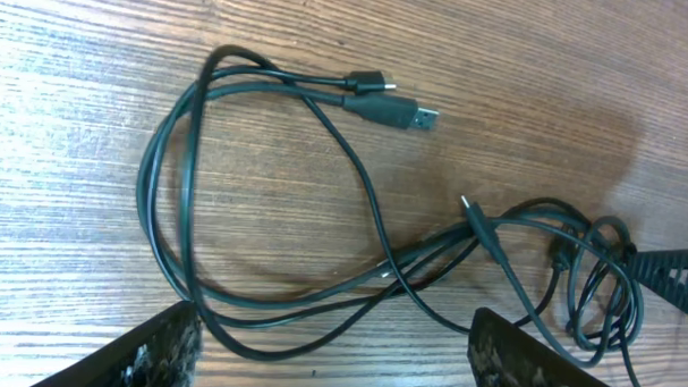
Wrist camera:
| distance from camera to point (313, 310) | 19 centimetres |
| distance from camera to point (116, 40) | 15 centimetres |
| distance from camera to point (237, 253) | 17 centimetres |
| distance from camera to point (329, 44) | 18 centimetres |
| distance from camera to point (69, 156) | 15 centimetres |
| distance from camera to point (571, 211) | 24 centimetres |
